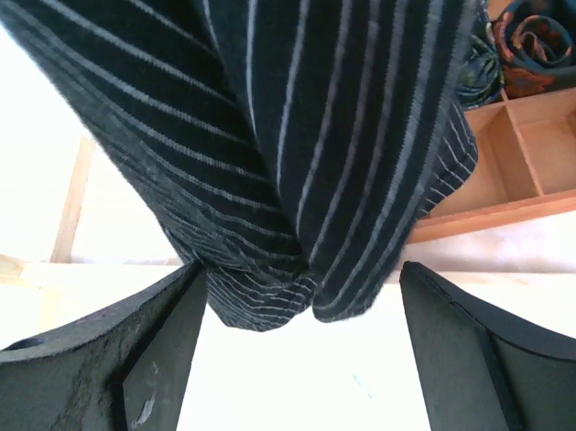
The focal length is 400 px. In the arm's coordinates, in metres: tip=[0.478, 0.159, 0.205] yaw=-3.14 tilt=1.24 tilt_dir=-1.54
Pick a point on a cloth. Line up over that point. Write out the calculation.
Cloth: pixel (547, 28)
Where the gripper would land: (327, 321)
Offset right in the image: about 0.192 m
Offset up in the image: about 0.235 m
Image right, in the arm's axes = (cos(yaw), sin(yaw)) = (cos(-3.14), sin(-3.14)) = (-1.000, -0.002)
Image up, in the arm's axes = (-sin(yaw), cos(yaw)) = (0.002, -1.000)
Move = offset right * image right + offset up * image up = 0.192 * (-1.000, -0.002) + 0.235 * (0.002, -1.000) = (-0.192, -0.235) m
Target = tip + move = (0.478, 0.159) + (-0.192, -0.235) = (0.286, -0.076) m
Length of the move = sqrt((-0.192)^2 + (-0.235)^2) = 0.303 m
Lined up already (within 0.02 m)? 0.303 >= 0.02, so no
